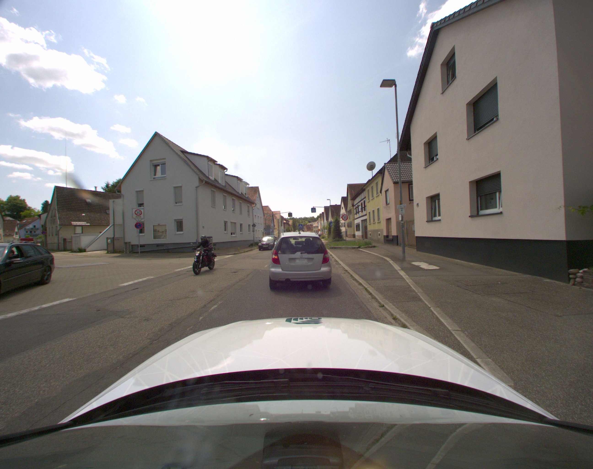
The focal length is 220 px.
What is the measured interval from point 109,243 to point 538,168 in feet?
102

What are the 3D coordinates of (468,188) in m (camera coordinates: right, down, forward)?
(6.17, -1.63, 8.15)

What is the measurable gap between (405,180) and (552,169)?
13168mm

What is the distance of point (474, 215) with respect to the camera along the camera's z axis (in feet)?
25.8

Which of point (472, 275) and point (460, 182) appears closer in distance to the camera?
point (472, 275)

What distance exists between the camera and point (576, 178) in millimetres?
4985

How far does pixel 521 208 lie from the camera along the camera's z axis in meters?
6.01

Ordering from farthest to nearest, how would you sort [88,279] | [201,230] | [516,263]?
[201,230] > [88,279] > [516,263]

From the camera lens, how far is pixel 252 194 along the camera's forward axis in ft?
127

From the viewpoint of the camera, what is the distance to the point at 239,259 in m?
14.0

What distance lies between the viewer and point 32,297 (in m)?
5.68

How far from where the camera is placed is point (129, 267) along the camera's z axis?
11.0 meters

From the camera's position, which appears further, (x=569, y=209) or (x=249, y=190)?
(x=249, y=190)

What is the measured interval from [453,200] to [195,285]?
10.2 metres

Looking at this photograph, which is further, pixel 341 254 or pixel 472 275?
pixel 341 254

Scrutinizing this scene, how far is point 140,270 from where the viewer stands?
10.1 m

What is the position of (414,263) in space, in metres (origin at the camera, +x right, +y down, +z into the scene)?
(4.59, 1.20, 8.97)

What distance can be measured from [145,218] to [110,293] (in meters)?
18.4

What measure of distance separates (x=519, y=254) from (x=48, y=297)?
41.3 feet

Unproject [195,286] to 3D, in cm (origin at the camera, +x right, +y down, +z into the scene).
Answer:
(-316, 158, 668)

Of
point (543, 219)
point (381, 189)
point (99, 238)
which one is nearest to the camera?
point (543, 219)

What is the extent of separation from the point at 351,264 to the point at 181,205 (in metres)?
17.1

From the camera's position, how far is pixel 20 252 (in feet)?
22.9
